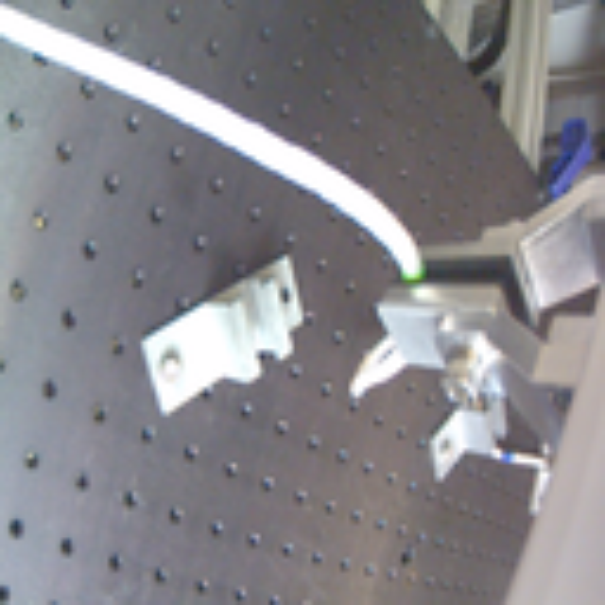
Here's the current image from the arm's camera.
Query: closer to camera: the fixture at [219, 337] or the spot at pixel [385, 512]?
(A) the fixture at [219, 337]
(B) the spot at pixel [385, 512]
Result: (A) the fixture at [219, 337]
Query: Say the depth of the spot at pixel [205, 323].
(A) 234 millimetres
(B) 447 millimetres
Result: (A) 234 millimetres
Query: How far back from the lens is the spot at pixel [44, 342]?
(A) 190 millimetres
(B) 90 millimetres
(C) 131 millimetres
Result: (A) 190 millimetres
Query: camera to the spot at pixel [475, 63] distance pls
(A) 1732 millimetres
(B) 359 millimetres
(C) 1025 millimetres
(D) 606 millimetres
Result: (C) 1025 millimetres
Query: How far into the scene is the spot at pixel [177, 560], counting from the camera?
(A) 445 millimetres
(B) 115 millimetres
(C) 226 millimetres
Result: (C) 226 millimetres
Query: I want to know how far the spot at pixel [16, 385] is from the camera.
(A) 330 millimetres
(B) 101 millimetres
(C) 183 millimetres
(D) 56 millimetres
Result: (C) 183 millimetres
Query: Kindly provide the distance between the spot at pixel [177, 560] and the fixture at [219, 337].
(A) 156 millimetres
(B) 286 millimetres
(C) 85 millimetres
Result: (C) 85 millimetres
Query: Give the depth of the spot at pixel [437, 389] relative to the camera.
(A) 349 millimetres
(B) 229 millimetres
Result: (A) 349 millimetres
